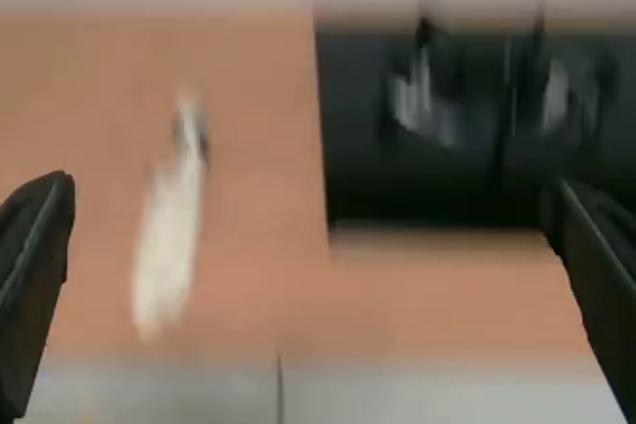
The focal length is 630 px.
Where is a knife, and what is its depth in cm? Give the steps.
Position in the image: (168, 219)
Opposite edges: (143, 212), (201, 220)
Apparent size = √((201 − 143)² + (220 − 212)²) = 59 px
Actual size ≈ 5.0 cm
Distance from the camera = focal length × actual size / apparent size = 630 × 5.0 / 59 = 53.4 cm
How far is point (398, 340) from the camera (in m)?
0.444
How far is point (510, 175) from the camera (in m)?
0.566
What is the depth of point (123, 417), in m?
0.523
